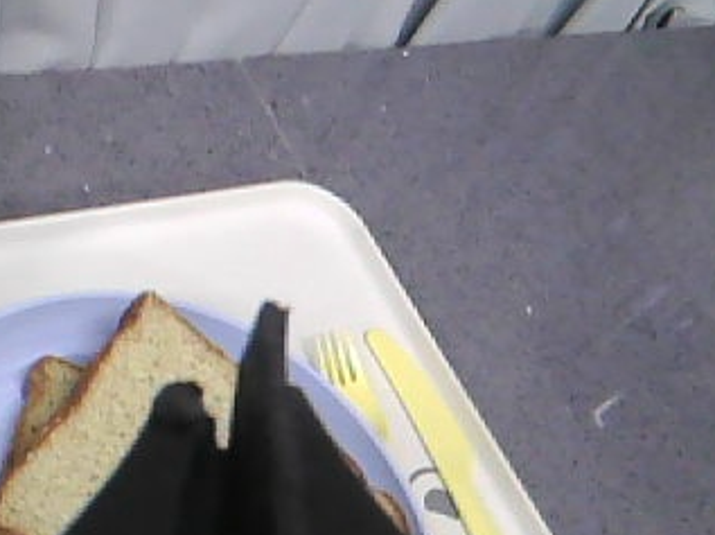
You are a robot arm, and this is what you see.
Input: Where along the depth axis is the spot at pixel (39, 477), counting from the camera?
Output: 338 mm.
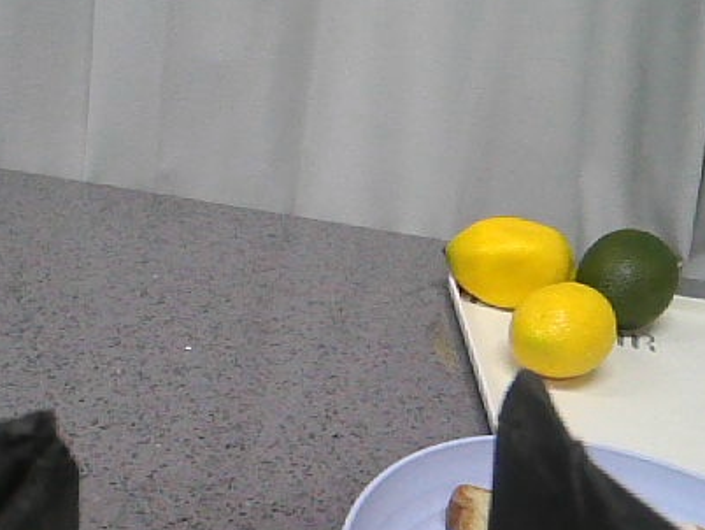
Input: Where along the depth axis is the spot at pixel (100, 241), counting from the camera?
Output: 625 mm.
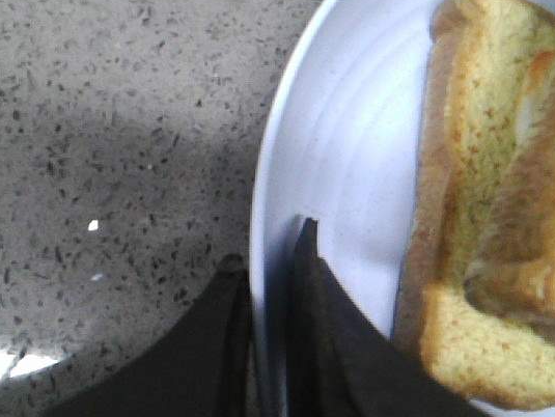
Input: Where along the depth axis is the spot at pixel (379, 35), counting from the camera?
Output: 152 mm.
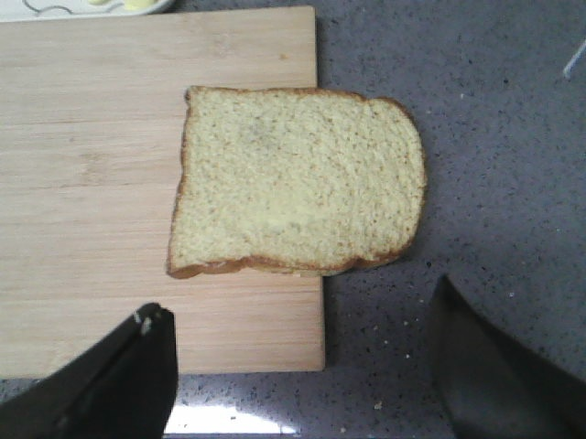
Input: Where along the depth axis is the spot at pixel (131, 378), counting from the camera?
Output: 90 mm.
